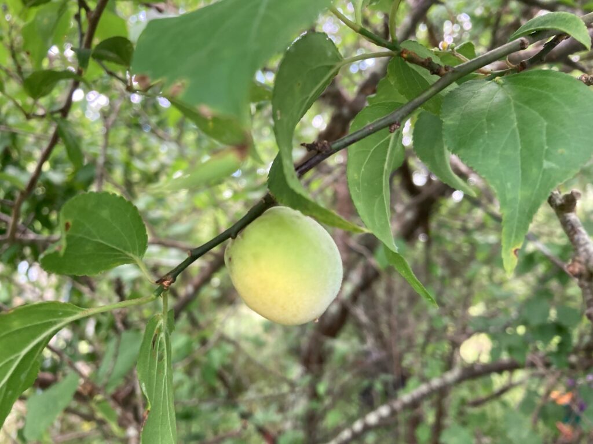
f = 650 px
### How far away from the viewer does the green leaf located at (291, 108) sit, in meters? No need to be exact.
roughly 0.16 meters

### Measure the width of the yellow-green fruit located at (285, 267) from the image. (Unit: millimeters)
roughly 34 millimeters

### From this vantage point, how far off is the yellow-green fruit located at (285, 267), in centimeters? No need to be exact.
roughly 20 centimeters

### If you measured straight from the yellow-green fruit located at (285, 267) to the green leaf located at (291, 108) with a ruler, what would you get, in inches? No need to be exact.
roughly 2 inches

